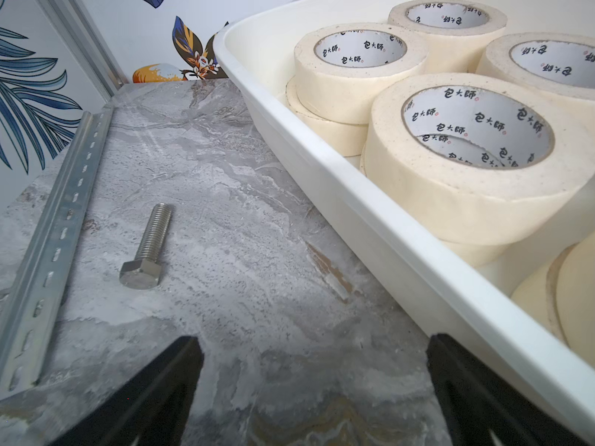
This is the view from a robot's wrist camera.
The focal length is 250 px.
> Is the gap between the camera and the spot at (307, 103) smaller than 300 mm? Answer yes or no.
Yes.
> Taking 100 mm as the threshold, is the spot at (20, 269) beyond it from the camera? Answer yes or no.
Yes.
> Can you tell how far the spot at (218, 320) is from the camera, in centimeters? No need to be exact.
About 16 cm.
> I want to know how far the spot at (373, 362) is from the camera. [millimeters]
About 140 mm.
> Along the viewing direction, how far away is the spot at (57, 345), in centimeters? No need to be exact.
About 17 cm.
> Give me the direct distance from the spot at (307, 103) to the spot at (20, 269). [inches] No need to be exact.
About 10 in.
